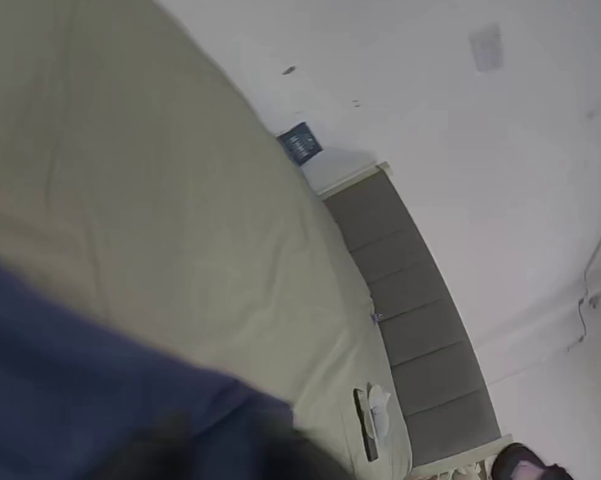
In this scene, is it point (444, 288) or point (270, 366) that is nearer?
point (270, 366)

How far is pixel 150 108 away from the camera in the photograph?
15.97 inches

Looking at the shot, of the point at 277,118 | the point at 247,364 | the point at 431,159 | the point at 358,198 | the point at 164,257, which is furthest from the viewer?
the point at 431,159

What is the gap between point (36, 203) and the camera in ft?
0.603

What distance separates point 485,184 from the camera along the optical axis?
6.283ft

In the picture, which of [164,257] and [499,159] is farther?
[499,159]

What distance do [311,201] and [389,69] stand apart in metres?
0.603

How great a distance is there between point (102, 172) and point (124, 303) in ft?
0.399

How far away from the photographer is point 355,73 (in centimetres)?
120.4

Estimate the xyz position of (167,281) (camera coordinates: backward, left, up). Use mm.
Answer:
(-287, 115, -35)

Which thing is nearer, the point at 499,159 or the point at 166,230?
the point at 166,230

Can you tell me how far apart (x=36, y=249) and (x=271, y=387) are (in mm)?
297

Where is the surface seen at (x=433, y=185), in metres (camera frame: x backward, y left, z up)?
(-1.819, -0.723, 0.299)

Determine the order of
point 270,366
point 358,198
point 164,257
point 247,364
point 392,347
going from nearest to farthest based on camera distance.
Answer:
point 164,257 → point 247,364 → point 270,366 → point 392,347 → point 358,198

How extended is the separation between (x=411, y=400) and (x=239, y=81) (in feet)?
3.840

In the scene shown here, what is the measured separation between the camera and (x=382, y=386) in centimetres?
91.0

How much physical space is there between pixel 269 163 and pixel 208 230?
0.521 m

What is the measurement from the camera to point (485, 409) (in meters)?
0.888

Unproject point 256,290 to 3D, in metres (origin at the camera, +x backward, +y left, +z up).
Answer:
(-0.455, 0.057, -0.067)

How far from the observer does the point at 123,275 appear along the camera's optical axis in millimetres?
237

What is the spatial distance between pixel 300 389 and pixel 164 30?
0.771 meters

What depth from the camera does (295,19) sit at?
38.87 inches

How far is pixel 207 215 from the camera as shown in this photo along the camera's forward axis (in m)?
0.418
